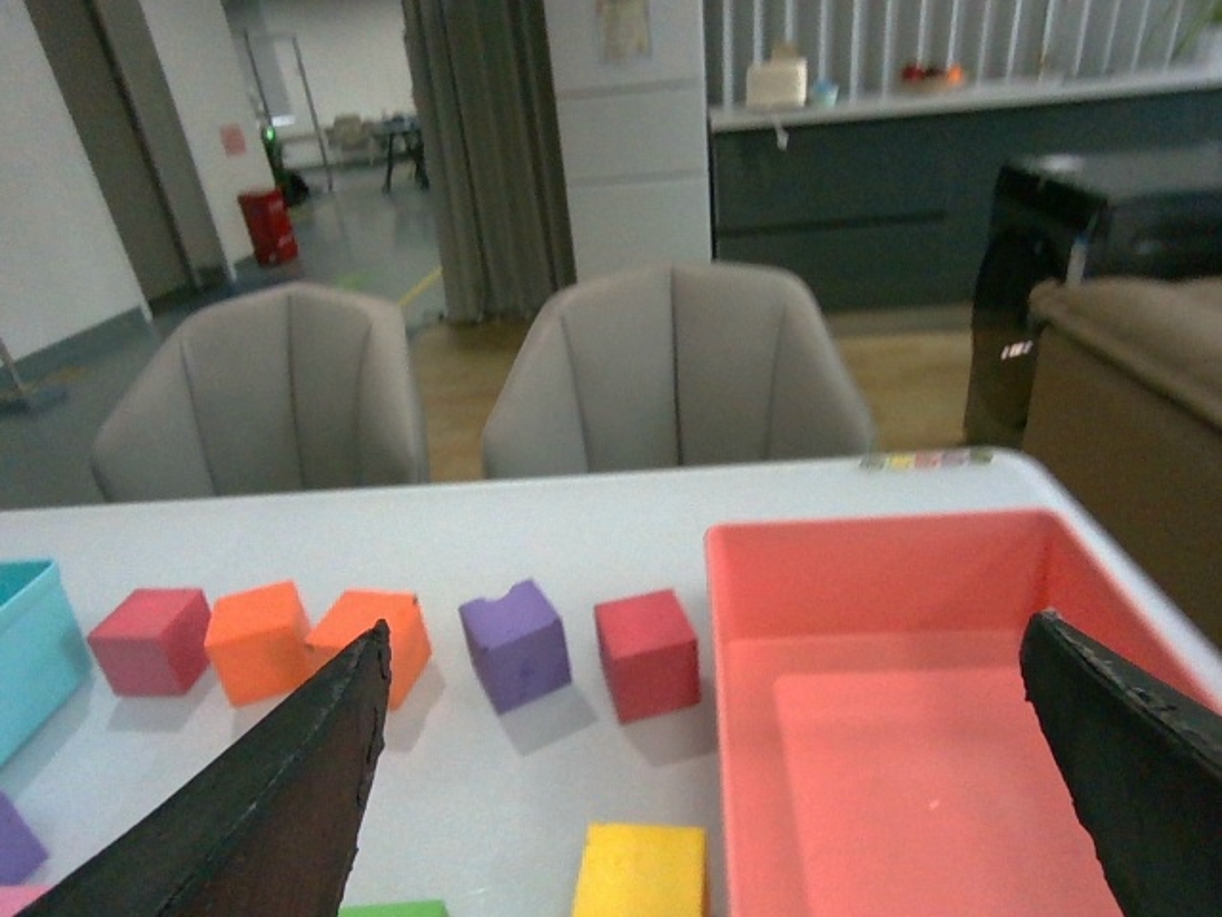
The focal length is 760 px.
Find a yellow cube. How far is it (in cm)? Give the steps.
Pixel: (642, 870)
Opposite edges: (581, 870), (705, 870)
Apparent size = 705 - 581 = 124 px
Physical size ≈ 5.7 cm
Distance = focal length · physical size / apparent size = 760 · 5.7 / 124 = 34.9 cm
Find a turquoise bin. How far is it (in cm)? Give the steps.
Pixel: (44, 654)
Opposite edges: (45, 560), (45, 721)
Apparent size = 721 - 560 = 161 px
Physical size ≈ 12.0 cm
Distance = focal length · physical size / apparent size = 760 · 12.0 / 161 = 56.6 cm
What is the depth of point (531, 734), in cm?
50.4
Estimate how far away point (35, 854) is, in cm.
44.7
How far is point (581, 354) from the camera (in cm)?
96.1
